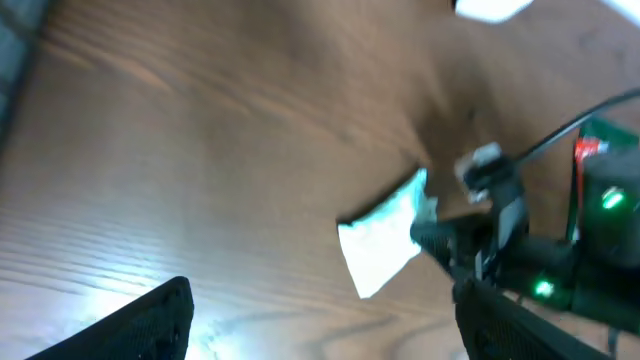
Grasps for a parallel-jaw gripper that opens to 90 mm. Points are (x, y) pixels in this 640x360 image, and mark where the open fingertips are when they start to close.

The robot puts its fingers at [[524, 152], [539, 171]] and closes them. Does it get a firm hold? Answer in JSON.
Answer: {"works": false, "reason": "misses"}

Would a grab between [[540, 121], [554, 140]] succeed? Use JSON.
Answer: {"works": true}

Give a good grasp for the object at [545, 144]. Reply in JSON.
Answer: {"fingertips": [[532, 132], [551, 148]]}

